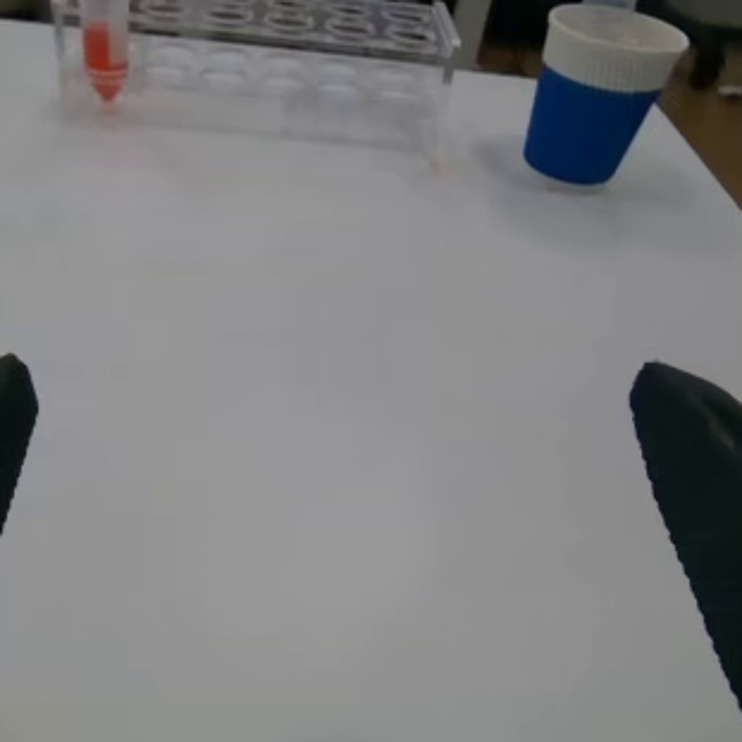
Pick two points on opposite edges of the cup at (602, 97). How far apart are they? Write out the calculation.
Real span ≈ 6.3 cm
Edge pixels: (538, 85), (649, 106)
Span in the image = √((649 - 538)² + (106 - 85)²) = 113 px
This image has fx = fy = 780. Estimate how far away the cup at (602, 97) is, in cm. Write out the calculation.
Depth = focal length × real span / span in the image = 780 × 6.3 / 113 = 43.5 cm
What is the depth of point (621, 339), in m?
0.380
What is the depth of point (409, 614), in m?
0.259
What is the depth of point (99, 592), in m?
0.254
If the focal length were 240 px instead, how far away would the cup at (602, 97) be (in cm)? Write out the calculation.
Depth = focal length × real span / span in the image = 240 × 6.3 / 113 = 13.4 cm
